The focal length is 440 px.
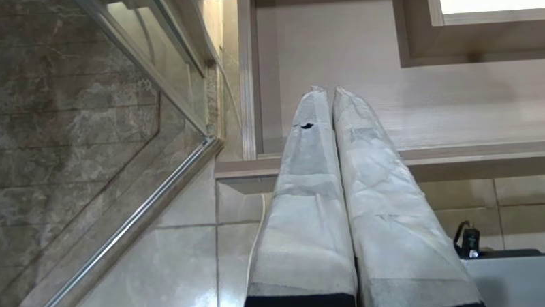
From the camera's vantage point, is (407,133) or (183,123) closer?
(407,133)

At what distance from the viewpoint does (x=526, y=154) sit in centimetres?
47.4

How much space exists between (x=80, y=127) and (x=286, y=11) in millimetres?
489

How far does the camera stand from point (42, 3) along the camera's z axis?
3.160 feet

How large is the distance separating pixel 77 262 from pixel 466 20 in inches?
30.44

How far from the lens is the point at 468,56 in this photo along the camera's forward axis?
0.691m

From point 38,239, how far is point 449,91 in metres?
0.788

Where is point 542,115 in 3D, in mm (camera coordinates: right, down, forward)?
(423, -59, 671)

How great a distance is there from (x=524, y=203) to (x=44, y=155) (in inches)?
38.59

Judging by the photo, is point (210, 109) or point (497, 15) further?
point (210, 109)

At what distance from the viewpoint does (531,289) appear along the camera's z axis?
635 mm

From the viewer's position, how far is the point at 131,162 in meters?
0.886

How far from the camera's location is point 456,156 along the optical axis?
0.464 m

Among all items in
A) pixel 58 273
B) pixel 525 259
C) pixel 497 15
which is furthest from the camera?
pixel 58 273

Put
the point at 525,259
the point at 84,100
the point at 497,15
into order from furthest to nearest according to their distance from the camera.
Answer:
the point at 84,100
the point at 525,259
the point at 497,15

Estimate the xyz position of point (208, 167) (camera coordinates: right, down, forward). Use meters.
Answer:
(-0.133, 0.028, 0.905)

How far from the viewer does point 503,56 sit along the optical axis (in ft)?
2.263

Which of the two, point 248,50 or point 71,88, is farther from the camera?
point 71,88

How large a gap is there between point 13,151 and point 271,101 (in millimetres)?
560

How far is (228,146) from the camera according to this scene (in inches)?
36.52

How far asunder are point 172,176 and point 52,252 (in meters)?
0.259

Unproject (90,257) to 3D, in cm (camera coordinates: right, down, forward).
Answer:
(-33.7, 19.0, 83.1)

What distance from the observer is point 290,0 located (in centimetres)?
71.6
